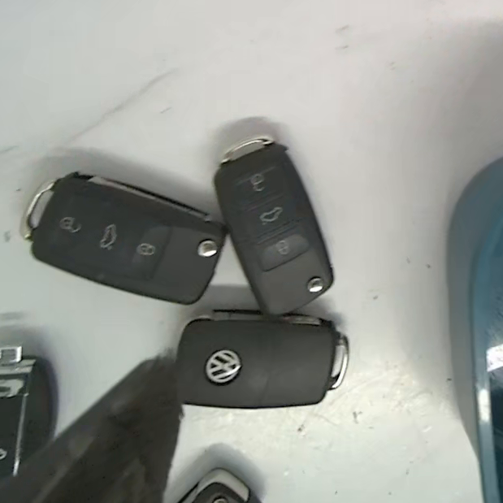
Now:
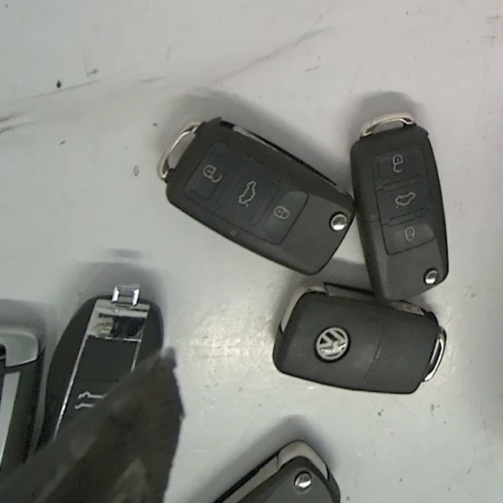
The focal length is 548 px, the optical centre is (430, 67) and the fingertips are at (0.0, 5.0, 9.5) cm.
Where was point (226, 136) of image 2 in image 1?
[81, 187]
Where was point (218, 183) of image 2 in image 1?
[77, 232]
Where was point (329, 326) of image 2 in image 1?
[216, 350]
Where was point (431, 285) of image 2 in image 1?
[317, 293]
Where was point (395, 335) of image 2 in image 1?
[288, 347]
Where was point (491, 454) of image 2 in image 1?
[428, 452]
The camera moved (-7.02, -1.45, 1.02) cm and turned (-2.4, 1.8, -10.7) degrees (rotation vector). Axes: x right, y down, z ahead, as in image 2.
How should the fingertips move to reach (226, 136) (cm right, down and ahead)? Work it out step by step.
Same point in image 1: (81, 187)
Lens distortion: small
Without the rotation = (81, 187) rotated by (2.4, -1.8, 10.7) degrees = (44, 96)
Parallax in x = 44 − 226 = -182 px
Pixels from centre = 44 − 430 = -386 px
Depth = (focal length × move right − pixels from centre × move ahead) / parallax = (548 × (-7.02) − (-386) × 1.02) / (-182) = (-3846.96 − (-393.72)) / (-182) = -3453.24 / (-182) = 19.0 cm
Right of the camera ≈ -7.1 cm
Down from the camera ≈ 2.2 cm
Offset = (right, down, depth) − fingertips = (-7.1, 2.2, 19.0) − (0.0, 5.0, 9.5) = (-7.1, -2.8, 9.5) cm
Would closing now pinch that exact spot? no
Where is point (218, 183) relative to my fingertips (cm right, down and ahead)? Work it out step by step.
Same point in image 1: (77, 232)
Lens distortion: small
Without the rotation = (77, 232) rotated by (2.4, -1.8, 10.7) degrees = (33, 140)
Parallax in x = 33 − 218 = -185 px
Pixels from centre = 33 − 430 = -397 px
Depth = (focal length × move right − pixels from centre × move ahead) / parallax = (548 × (-7.02) − (-397) × 1.02) / (-185) = (-3846.96 − (-404.94)) / (-185) = -3442.02 / (-185) = 18.6 cm
Right of the camera ≈ -7.2 cm
Down from the camera ≈ 3.7 cm
Offset = (right, down, depth) − fingertips = (-7.2, 3.7, 18.6) − (0.0, 5.0, 9.5) = (-7.2, -1.3, 9.1) cm
Would closing now pinch that exact spot? no
